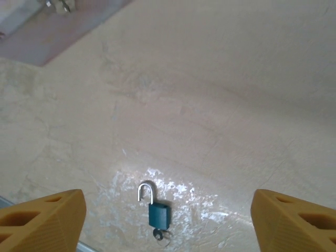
The camera is separated from the padlock seen at <158, 214> by 9.0 inches.
Relative to the camera, the spot at <144, 45> sits at a depth of 9.4 inches.
Of the spot at <99, 128> and the spot at <302, 27>, the one sitting further away is the spot at <99, 128>.
From the viewpoint of this photo, the spot at <257, 231> is 3.6 inches away.
Of the spot at <163, 91> and the spot at <268, 63>, the one with the larger depth is the spot at <163, 91>.
The distance from the camera to the spot at <162, 230> is 9.3 inches.
The segment joining the spot at <99, 128> and the spot at <163, 91> has a length of 3.9 inches.
Going straight from the padlock seen at <158, 214> to the spot at <257, 231> covers 6.1 inches.
